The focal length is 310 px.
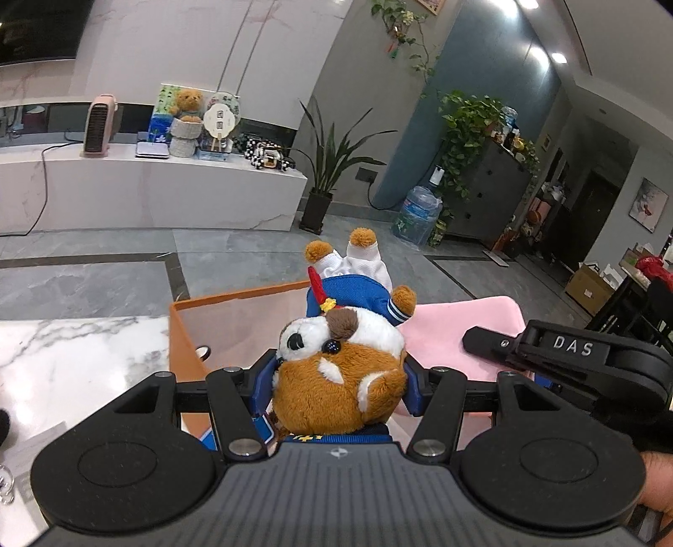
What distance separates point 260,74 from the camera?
48.38 inches

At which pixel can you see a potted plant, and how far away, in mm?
(328, 168), 1568 mm

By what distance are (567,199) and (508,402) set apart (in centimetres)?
581.5

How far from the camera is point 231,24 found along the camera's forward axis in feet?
3.231

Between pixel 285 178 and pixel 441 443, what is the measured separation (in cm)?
146.0

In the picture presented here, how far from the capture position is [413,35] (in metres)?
1.442

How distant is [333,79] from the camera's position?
144.0cm

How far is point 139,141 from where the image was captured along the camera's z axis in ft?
3.617

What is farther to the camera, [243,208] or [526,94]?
[526,94]

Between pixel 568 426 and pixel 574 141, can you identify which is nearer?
pixel 568 426

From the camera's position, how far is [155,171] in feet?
3.388

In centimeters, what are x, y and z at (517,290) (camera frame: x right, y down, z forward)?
(150.6, 8.1, 234.0)

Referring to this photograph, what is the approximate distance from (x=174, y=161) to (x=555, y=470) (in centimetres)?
135.0

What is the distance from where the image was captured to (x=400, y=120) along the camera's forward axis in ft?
6.034

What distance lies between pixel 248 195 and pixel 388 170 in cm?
111.5

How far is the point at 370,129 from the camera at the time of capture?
178.4cm

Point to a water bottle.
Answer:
(418, 215)

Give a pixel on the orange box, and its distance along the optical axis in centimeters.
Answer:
[185,333], 19.4 centimeters

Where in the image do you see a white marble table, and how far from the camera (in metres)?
(76, 357), 0.235 metres

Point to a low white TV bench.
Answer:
[147,189]

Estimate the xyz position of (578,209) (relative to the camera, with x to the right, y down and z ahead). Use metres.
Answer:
(4.183, -1.245, 4.179)

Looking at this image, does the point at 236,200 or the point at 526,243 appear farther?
the point at 526,243
